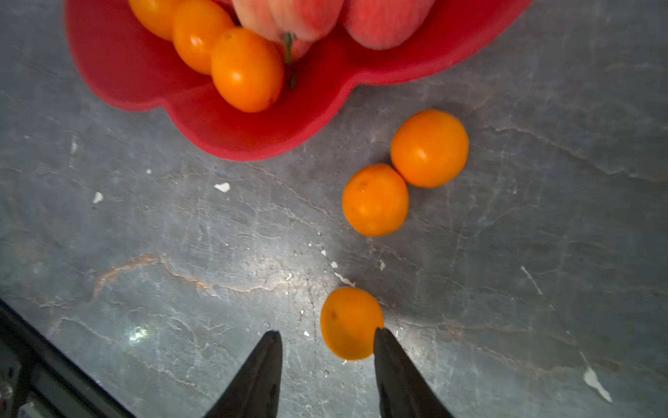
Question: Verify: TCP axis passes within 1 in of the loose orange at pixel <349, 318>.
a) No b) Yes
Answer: b

